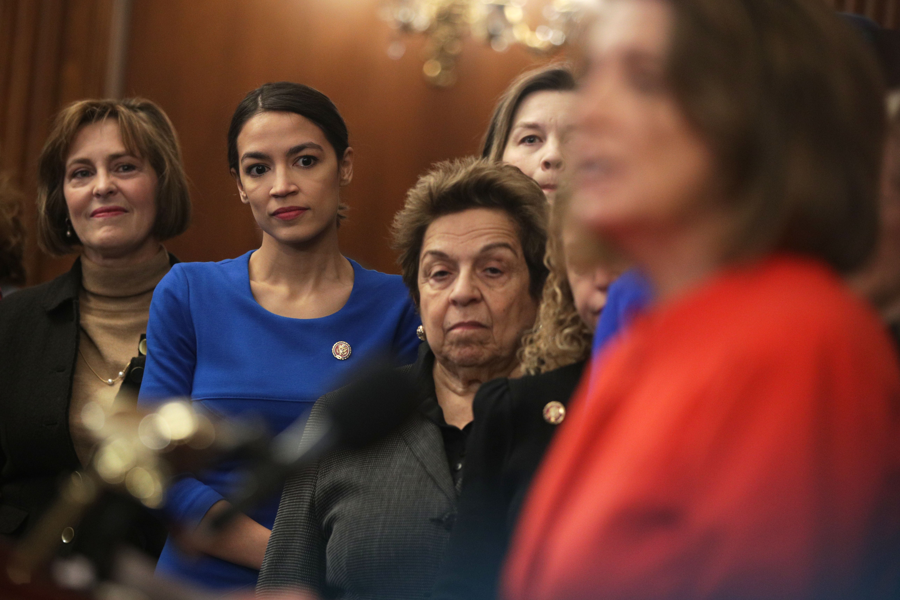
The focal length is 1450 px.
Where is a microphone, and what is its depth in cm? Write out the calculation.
Pixel: (336, 433)
Endpoints: (210, 524), (413, 379)
Size in pixels = sqrt((413 - 210)^2 + (524 - 379)^2) = 249 px
Real size: about 21.0 cm
Distance = focal length * real size / size in pixels = 1450 * 21.0 / 249 = 122.3 cm
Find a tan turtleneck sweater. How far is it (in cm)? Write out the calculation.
Pixel: (110, 332)
Endpoints: (79, 460), (160, 247)
Size in pixels = sqrt((160 - 79)^2 + (460 - 247)^2) = 228 px
Real size: about 34.9 cm
Distance = focal length * real size / size in pixels = 1450 * 34.9 / 228 = 222.0 cm
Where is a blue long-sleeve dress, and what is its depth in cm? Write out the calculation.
Pixel: (255, 373)
Endpoints: (157, 570), (352, 263)
Size in pixels = sqrt((352 - 157)^2 + (570 - 263)^2) = 364 px
Real size: about 50.1 cm
Distance = focal length * real size / size in pixels = 1450 * 50.1 / 364 = 199.6 cm
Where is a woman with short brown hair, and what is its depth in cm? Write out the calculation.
Pixel: (532, 124)
Endpoints: (525, 173), (544, 66)
Size in pixels = sqrt((544 - 525)^2 + (173 - 66)^2) = 109 px
Real size: about 15.7 cm
Distance = focal length * real size / size in pixels = 1450 * 15.7 / 109 = 208.9 cm
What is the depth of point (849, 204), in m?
1.17
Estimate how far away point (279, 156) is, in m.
2.04
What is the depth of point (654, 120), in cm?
116.4
